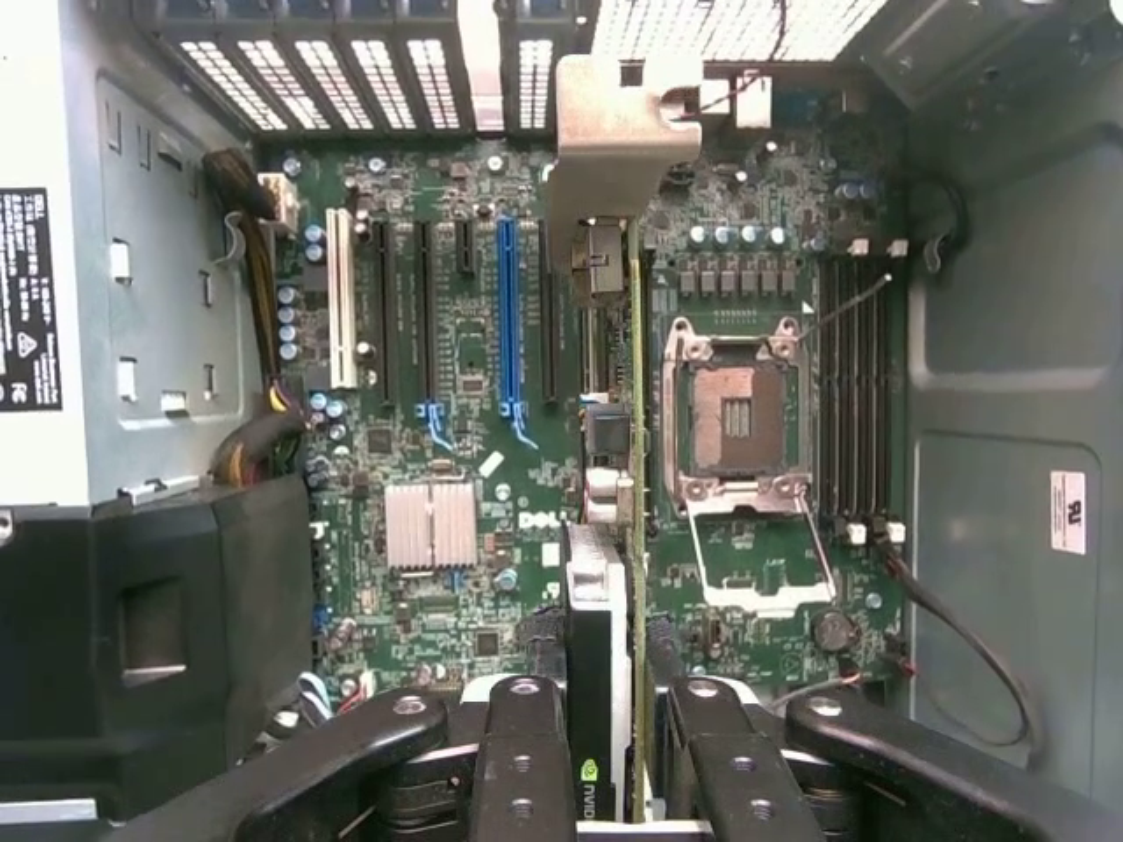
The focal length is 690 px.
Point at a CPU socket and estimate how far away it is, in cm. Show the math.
Location: (734, 421)
Endpoints: (735, 335), (735, 509)
Size in pixels = 509 − 335 = 174 px
True size ≈ 8.9 cm
Distance from the camera = focal length × true size ÷ size in pixels = 690 × 8.9 ÷ 174 = 35.3 cm
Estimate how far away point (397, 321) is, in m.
0.35
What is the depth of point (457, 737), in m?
0.10
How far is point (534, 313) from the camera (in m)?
0.35
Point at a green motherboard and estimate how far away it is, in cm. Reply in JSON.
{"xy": [423, 421], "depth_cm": 34.9}
